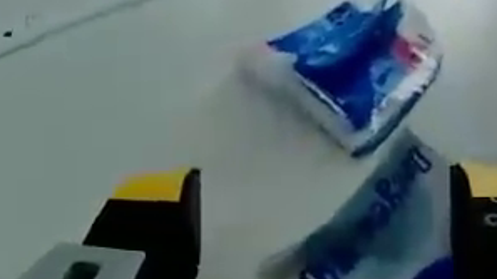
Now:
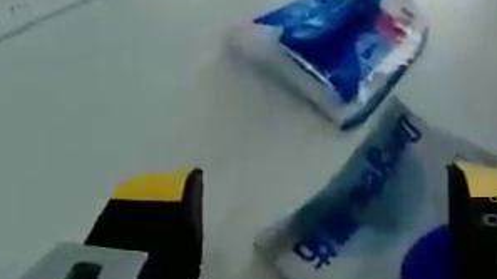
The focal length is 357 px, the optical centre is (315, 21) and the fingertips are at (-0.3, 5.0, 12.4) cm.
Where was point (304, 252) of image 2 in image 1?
out of view
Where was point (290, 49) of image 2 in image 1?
[304, 77]
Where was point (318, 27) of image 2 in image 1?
[333, 54]
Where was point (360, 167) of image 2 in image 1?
[369, 198]
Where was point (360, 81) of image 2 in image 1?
[373, 108]
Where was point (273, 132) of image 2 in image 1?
[283, 158]
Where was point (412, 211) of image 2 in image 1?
[418, 242]
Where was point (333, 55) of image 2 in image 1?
[347, 82]
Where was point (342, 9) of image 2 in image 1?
[358, 34]
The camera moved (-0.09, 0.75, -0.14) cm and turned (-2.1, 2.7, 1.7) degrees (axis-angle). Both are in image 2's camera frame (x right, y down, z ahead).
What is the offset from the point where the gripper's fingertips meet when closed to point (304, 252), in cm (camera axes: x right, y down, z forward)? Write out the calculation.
Match in image 1: out of view, so can't triangulate
Depth by eye ≈ 11.9 cm
Right of the camera ≈ -0.4 cm
Down from the camera ≈ 9.1 cm
From the fingertips = (right, down, depth) - fingertips = (-0.4, 9.1, 11.9) - (-0.3, 5.0, 12.4) = (-0.1, 4.1, -0.5) cm
Is that point where the fingertips would close? no
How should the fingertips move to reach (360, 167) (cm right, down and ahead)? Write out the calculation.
Match in image 1: (369, 198)
Lens distortion: too large to triangulate
Depth by eye ≈ 14.5 cm
Right of the camera ≈ 2.0 cm
Down from the camera ≈ 6.4 cm
From the fingertips = (right, down, depth) - fingertips = (2.0, 6.4, 14.5) - (-0.3, 5.0, 12.4) = (2.3, 1.4, 2.1) cm
Is that point where the fingertips would close? no
